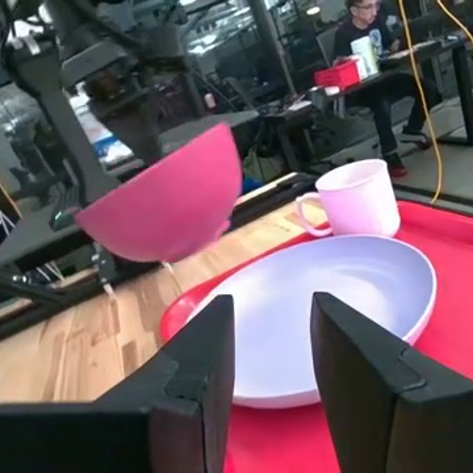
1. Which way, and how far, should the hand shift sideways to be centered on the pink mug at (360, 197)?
Right by 14.1 centimetres.
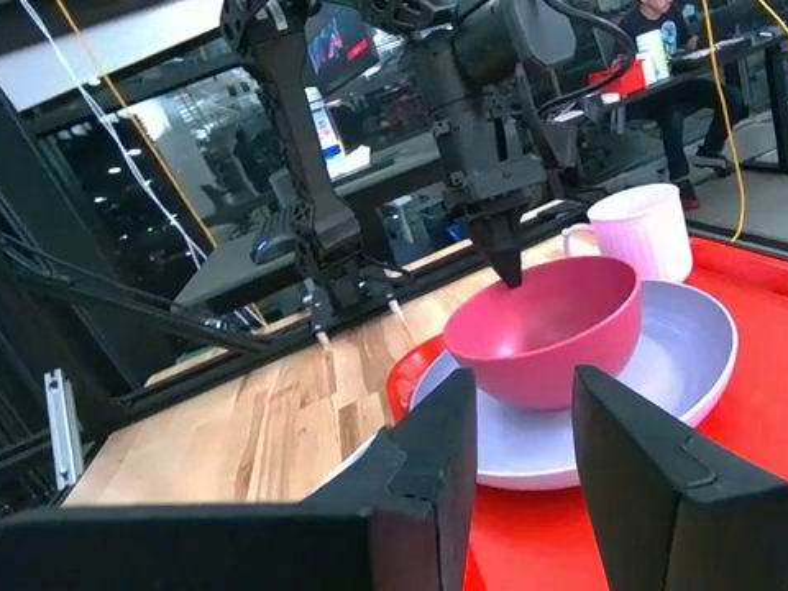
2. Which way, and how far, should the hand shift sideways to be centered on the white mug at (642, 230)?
Right by 14.7 centimetres.
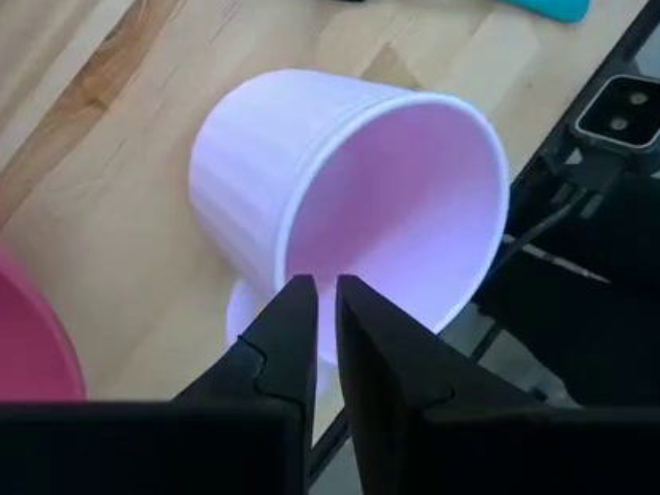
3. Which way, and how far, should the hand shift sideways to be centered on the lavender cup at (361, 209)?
Right by 2.3 centimetres.
